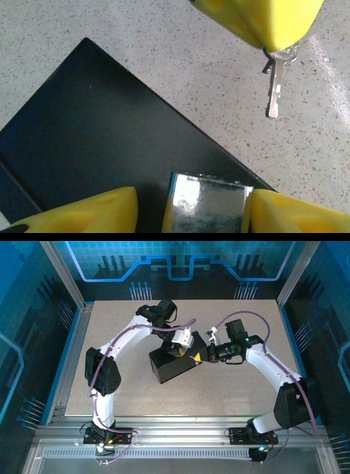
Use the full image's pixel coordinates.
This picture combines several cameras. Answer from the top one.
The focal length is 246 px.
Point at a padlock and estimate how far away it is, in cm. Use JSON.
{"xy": [205, 220], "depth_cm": 8.3}
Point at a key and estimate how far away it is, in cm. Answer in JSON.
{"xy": [275, 91], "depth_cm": 8.7}
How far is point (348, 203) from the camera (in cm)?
24.1
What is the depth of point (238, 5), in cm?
7.9
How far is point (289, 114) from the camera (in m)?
0.266
